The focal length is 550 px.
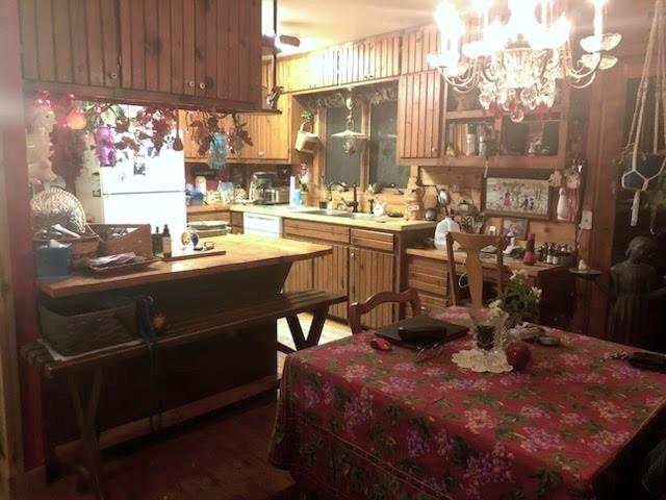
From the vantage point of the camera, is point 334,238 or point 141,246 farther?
point 334,238

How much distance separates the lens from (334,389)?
1776mm

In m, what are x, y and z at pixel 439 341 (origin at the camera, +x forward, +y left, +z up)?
(2.10, -0.41, -0.35)

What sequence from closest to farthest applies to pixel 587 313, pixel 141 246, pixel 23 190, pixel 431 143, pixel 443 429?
pixel 443 429 < pixel 23 190 < pixel 141 246 < pixel 587 313 < pixel 431 143

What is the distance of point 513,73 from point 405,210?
236cm

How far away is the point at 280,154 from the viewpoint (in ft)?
19.0

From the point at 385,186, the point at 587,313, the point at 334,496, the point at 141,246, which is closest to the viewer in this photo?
the point at 334,496

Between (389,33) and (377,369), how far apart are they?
354 cm

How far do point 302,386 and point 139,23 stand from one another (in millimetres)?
1886

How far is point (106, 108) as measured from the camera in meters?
2.99

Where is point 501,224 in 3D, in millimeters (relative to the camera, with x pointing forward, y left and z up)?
(4180, -1269, 193)

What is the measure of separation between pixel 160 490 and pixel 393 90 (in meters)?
3.79

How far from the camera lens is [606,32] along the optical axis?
11.1 feet

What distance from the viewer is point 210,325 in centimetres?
272

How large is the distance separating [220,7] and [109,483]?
2.41 meters

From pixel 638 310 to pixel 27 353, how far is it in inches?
124

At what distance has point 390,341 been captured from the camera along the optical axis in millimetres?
2102

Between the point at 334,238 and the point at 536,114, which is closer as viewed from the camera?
the point at 536,114

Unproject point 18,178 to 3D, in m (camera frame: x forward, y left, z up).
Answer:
(2.28, 1.29, 0.29)

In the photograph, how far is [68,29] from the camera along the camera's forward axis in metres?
2.39

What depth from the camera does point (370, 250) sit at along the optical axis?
4.53 m

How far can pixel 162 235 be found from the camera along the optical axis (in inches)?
113
